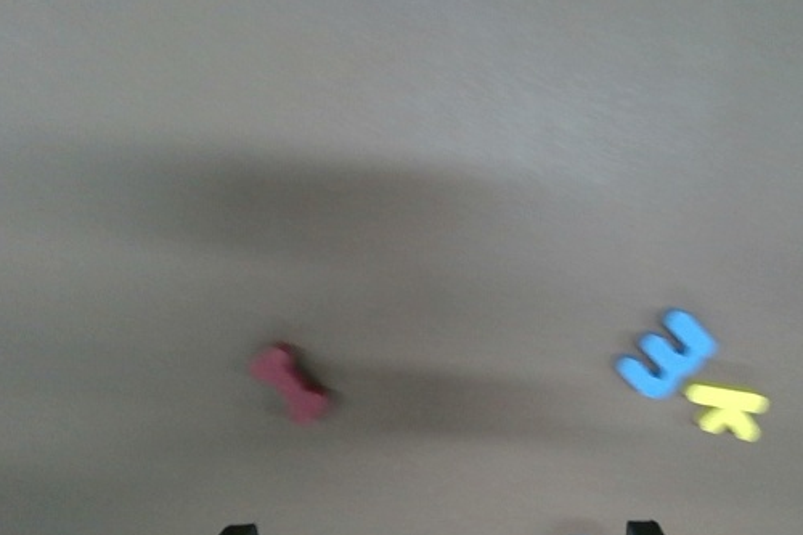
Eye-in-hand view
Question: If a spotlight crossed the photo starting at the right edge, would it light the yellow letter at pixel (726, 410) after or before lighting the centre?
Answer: Before

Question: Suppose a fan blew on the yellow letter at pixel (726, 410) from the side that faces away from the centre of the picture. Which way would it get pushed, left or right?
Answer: Left

